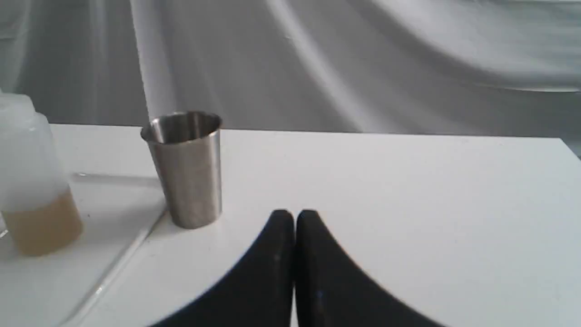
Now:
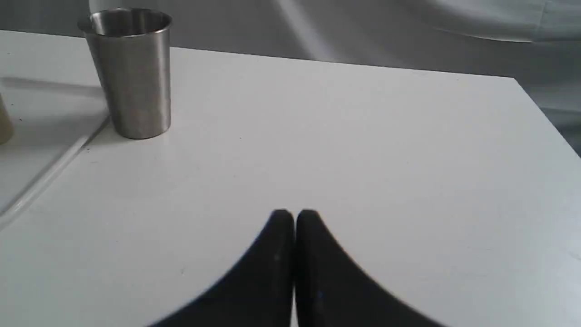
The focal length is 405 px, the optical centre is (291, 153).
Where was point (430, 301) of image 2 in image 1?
out of view
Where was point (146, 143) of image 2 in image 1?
[200, 232]
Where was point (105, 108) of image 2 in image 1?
[163, 198]
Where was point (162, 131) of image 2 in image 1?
[215, 218]
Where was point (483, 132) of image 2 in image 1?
[534, 203]
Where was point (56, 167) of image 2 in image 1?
[120, 263]
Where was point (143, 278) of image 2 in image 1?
out of view
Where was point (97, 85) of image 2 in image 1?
[155, 177]
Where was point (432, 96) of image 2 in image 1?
[477, 165]
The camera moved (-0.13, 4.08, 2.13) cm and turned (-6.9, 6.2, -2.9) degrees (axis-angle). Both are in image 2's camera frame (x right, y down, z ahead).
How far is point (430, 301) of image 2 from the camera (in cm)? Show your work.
Same point in image 1: out of view, so can't triangulate
Depth ≈ 30.9 cm
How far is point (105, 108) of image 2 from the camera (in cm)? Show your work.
Same point in image 1: (163, 198)
Lens distortion: small
With the camera's turn undone = (163, 198) rotated by (6.9, -6.2, 2.9) degrees = (113, 142)
Shift in y = 142 - 108 = 34 px
Pixels from centre = 142 - 153 = -11 px
Depth = (focal length * move down - pixels from centre * move ahead) / shift = (405 * 4.08 - (-11) * 2.13) / 34 = (1652.4 - (-23.43)) / 34 = 1675.83 / 34 = 49.3 cm
